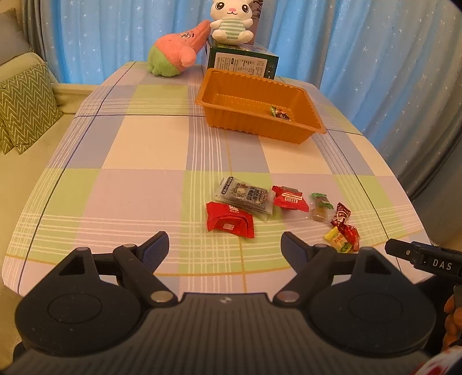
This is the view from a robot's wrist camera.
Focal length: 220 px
First claim: the red wafer pack at (227, 218) is not nearer the camera than the white bunny plush at (231, 16). Second claim: the white bunny plush at (231, 16) is not nearer the camera than the red wafer pack at (227, 218). Which is accurate, the second claim or the first claim?

the second claim

If the camera fired its flash, would the red wafer pack at (227, 218) catch less of that light than the white bunny plush at (231, 16)?

no

